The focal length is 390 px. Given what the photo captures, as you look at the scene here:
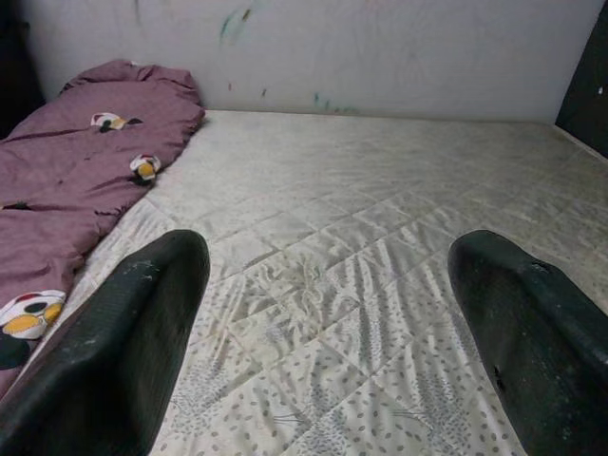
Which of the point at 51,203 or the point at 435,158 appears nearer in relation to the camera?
the point at 51,203

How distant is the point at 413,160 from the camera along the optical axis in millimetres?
1062

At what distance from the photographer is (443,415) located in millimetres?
460

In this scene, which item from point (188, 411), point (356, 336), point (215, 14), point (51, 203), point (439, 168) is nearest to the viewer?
point (188, 411)

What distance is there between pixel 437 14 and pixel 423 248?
0.847m

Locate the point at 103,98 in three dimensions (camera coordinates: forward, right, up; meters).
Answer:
(1.175, -0.618, 0.391)

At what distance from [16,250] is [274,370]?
48.4 cm

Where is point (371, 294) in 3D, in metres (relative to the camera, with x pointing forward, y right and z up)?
(0.630, 0.104, -0.108)

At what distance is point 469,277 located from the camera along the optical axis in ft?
0.300

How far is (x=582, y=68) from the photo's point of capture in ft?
3.997

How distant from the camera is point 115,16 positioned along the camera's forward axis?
4.035 feet

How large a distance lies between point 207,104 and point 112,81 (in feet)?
0.999

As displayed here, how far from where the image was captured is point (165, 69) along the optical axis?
128.1cm

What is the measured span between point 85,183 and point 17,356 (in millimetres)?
445

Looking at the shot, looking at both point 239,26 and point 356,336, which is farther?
point 239,26

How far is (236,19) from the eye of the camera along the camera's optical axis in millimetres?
1224

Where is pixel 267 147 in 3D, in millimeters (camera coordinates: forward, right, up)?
(1097, -112, 224)

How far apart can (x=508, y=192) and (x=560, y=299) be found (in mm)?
977

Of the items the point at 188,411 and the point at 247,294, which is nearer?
the point at 188,411

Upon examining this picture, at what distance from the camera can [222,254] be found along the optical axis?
0.700 metres

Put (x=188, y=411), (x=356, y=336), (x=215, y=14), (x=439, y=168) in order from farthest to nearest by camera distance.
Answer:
(x=215, y=14) → (x=439, y=168) → (x=356, y=336) → (x=188, y=411)

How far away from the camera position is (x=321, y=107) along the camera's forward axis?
1.366m

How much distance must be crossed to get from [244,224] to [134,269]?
71.3 centimetres
